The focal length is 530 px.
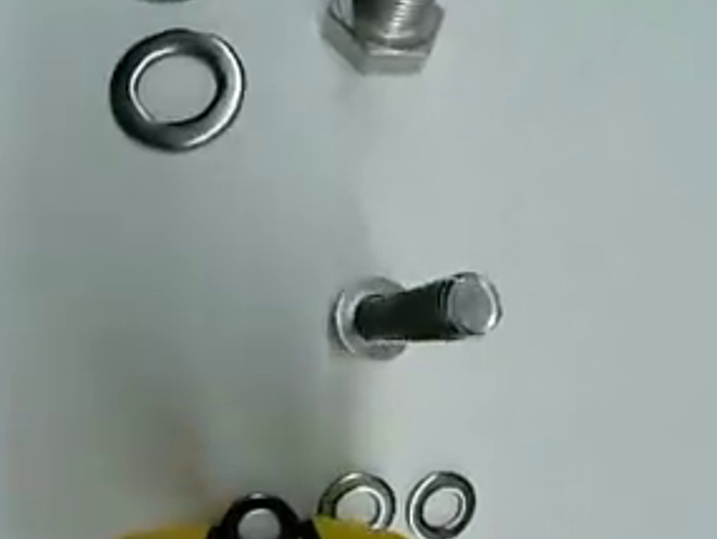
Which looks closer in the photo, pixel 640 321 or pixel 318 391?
pixel 318 391

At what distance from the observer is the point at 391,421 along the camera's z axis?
0.127m

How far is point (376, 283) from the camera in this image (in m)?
0.131

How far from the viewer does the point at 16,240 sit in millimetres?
112

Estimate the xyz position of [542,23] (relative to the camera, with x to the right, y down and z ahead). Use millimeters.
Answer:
(65, -80, 157)

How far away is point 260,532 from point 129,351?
0.179 ft

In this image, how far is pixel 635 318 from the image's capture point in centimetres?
14.8

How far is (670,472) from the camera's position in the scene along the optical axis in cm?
14.6

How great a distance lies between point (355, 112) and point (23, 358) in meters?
0.106

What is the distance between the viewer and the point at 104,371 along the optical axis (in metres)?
0.113

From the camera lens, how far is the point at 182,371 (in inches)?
4.63

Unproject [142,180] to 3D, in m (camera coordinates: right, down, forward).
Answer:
(-0.052, -0.023, 0.122)

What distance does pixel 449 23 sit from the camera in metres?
0.148

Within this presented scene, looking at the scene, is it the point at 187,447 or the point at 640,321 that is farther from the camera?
the point at 640,321

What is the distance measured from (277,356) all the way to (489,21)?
0.119 meters

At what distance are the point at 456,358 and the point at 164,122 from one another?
0.095 m

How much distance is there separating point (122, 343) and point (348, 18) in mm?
101

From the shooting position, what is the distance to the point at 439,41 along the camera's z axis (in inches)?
5.72

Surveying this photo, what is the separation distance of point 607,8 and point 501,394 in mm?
144

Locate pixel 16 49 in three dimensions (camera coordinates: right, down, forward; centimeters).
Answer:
(-9.3, -6.5, 11.9)
